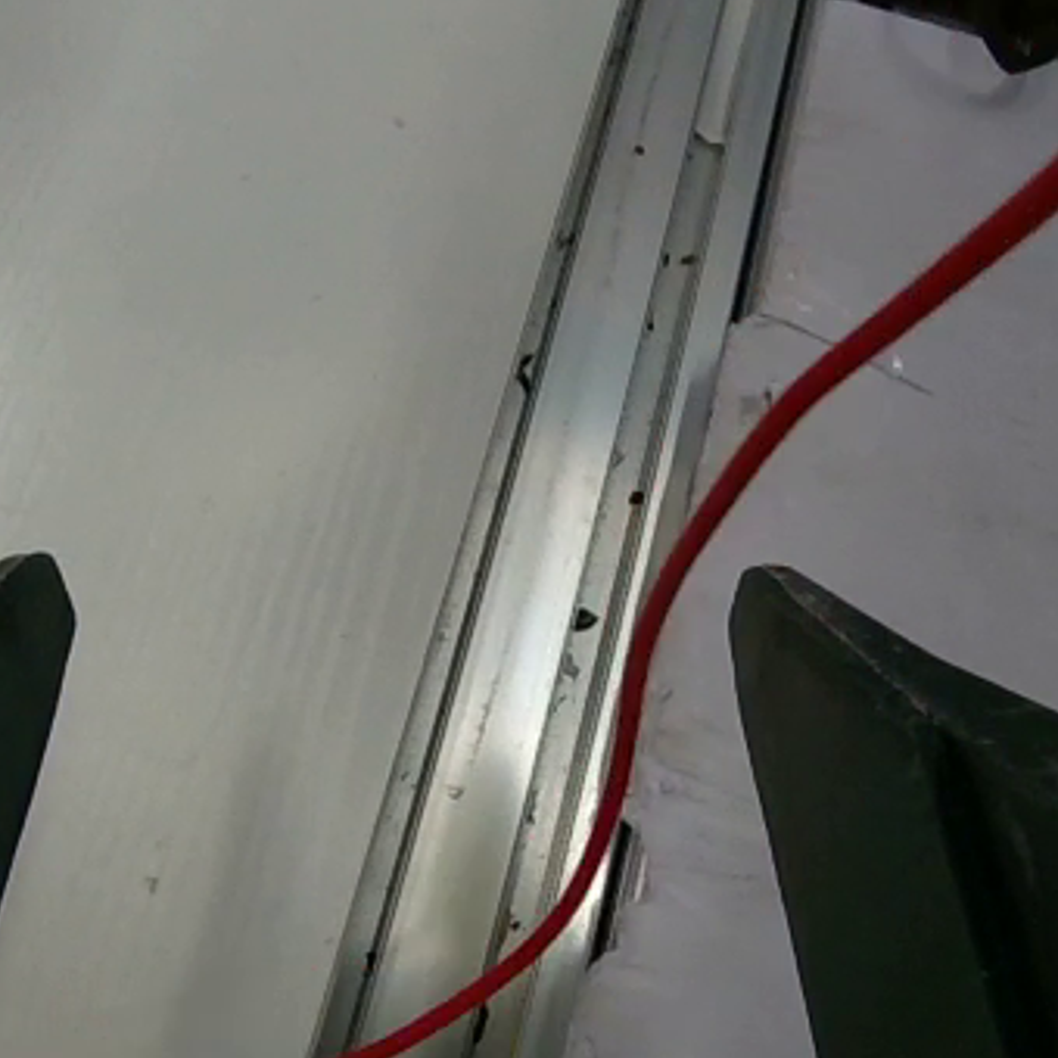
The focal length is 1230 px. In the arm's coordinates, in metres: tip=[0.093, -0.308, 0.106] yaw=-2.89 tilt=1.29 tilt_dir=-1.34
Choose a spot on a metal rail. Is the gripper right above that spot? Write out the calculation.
Metal rail: at (617, 381)
Where the gripper would land: (385, 730)
Error right in the image ≈ 0.048 m
Error up in the image ≈ 0.074 m
Image right, in the arm's axes = (cos(yaw), sin(yaw)) = (cos(-2.89), sin(-2.89)) = (-0.969, -0.249)
Image up, in the arm's axes = (-sin(yaw), cos(yaw)) = (0.249, -0.969)
Move = error right × image right + error up × image up = 0.048 × (-0.969, -0.249) + 0.074 × (0.249, -0.969) = (-0.028, -0.084) m
Goal = tip + move = (0.093, -0.308) + (-0.028, -0.084) = (0.065, -0.392) m
Length of the move = √((-0.028)² + (-0.084)²) = 0.089 m
Lined up (within 0.02 m)? 0.089 ≥ 0.02, so no
